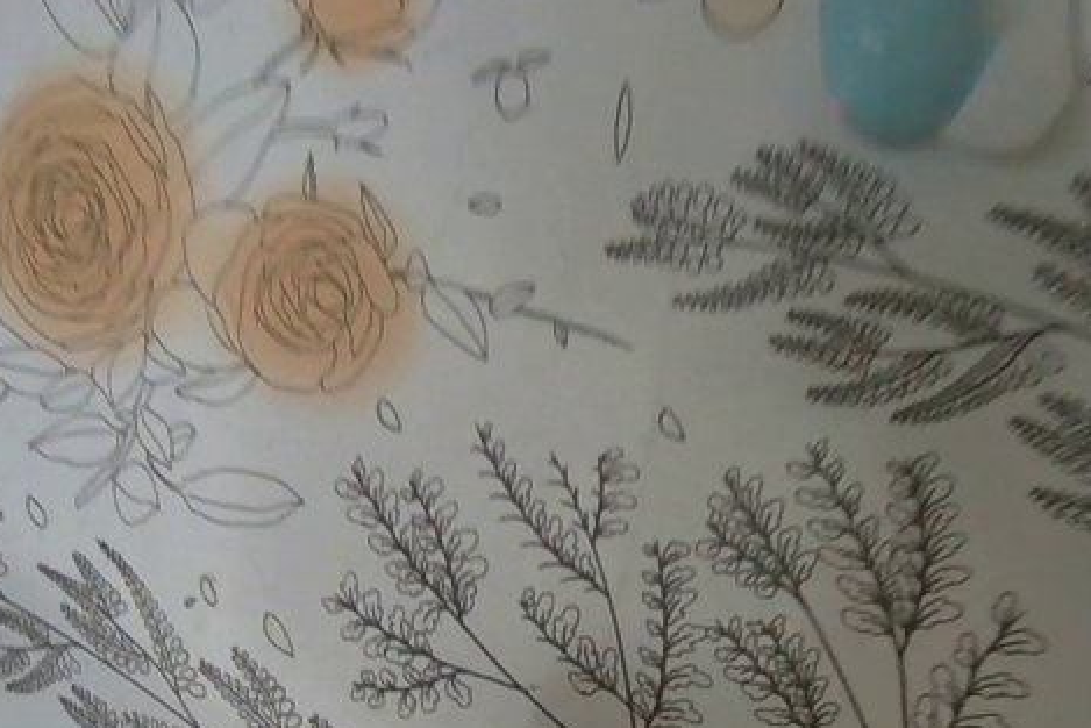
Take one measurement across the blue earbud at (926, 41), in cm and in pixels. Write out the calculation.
True size ≈ 1.5 cm
Endpoints: (822, 41), (985, 41)
Size in pixels = 985 − 822 = 163 px
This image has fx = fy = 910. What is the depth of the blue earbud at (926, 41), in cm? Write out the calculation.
Distance = focal length × true size / size in pixels = 910 × 1.5 / 163 = 8.4 cm
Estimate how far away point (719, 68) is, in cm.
10.2
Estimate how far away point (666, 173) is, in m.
0.106
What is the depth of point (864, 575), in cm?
10.4
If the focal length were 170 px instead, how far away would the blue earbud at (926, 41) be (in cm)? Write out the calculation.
Distance = focal length × true size / size in pixels = 170 × 1.5 / 163 = 1.6 cm
